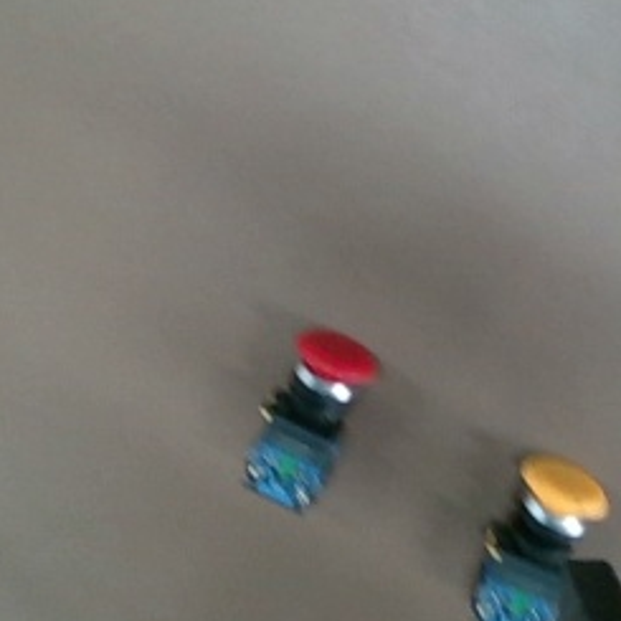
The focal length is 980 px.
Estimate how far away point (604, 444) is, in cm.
45.0
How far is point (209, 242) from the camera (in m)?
0.469
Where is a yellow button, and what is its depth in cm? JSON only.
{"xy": [561, 487], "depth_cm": 43.4}
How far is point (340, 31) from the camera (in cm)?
44.4
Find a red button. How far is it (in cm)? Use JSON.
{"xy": [330, 356], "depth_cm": 44.2}
